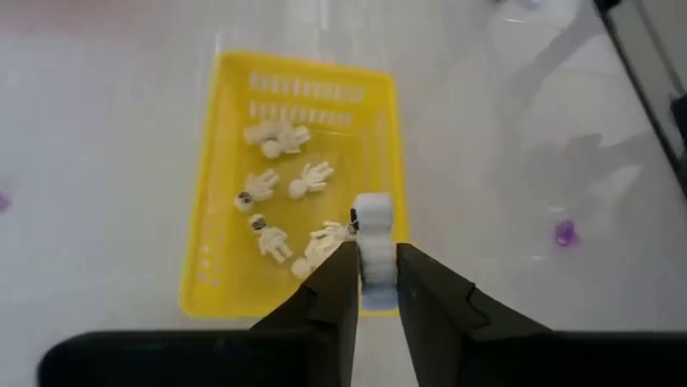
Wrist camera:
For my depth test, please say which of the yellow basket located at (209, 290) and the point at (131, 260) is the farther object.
The point at (131, 260).
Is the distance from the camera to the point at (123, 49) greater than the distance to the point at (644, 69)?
No.
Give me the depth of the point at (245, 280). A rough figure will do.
About 21 centimeters.
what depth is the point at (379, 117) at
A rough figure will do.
About 23 centimeters.
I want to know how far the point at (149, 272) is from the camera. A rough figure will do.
About 21 centimeters.
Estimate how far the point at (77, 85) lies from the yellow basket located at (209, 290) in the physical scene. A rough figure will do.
About 18 centimeters.
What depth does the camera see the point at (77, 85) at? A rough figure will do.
About 24 centimeters.
